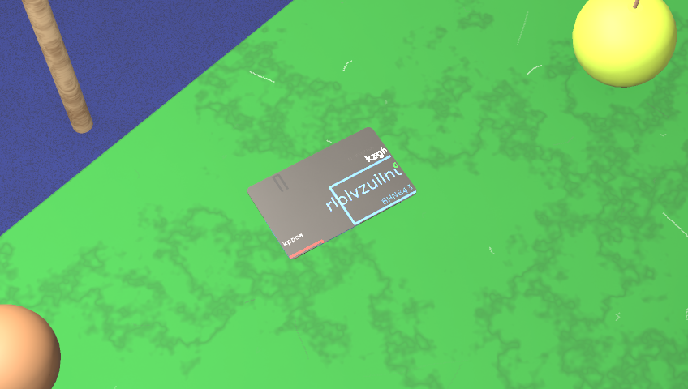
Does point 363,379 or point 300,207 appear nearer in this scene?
point 363,379

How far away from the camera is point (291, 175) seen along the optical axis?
640 mm

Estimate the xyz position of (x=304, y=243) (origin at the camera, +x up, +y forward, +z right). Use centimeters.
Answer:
(-2.8, 61.8, -2.2)

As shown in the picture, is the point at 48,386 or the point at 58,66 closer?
the point at 48,386

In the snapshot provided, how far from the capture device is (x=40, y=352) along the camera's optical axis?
1.771ft

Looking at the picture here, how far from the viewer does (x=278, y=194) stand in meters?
0.634

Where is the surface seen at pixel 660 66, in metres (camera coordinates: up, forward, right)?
(0.075, 0.641, 0.187)

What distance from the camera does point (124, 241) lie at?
62.0 cm

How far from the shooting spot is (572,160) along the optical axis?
64.7cm

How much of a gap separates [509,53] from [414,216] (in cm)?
13.3

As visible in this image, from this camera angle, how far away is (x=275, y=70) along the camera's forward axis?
26.70 inches

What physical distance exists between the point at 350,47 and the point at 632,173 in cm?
19.1

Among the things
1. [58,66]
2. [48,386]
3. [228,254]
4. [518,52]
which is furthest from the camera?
[58,66]

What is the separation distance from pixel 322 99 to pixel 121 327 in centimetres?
18.5

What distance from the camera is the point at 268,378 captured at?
58.0cm

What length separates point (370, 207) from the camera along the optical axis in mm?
630

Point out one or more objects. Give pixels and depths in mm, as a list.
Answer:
- card (331, 192): 635 mm

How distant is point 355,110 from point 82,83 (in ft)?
3.055
